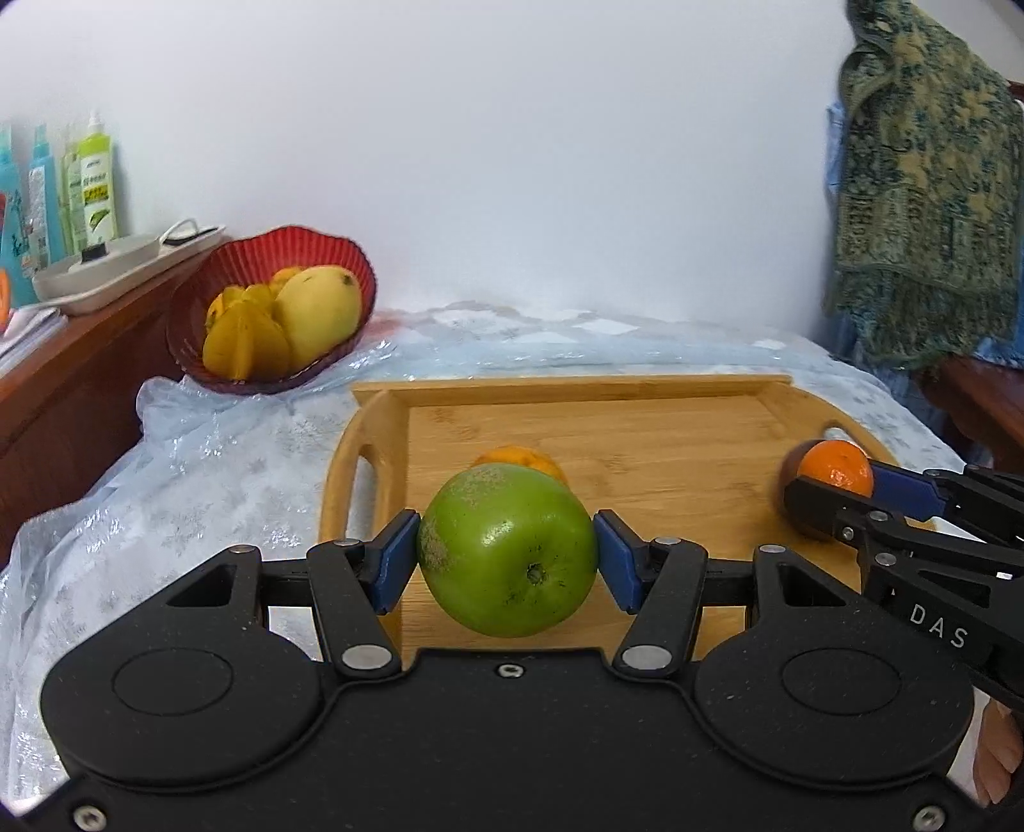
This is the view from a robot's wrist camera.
I'm about to grab the green apple seen at (506, 538). How wide is it?
A) 25 mm
B) 106 mm
C) 51 mm
C) 51 mm

How far would I have to move to get from the green apple seen at (506, 538) to the wooden tray seen at (684, 454) in a straight line?
A) 888 mm
B) 114 mm
C) 448 mm
D) 226 mm
D) 226 mm

Which one is more in the foreground, the red bowl seen at (250, 261) or the wooden tray seen at (684, 454)?
A) the red bowl
B) the wooden tray
B) the wooden tray

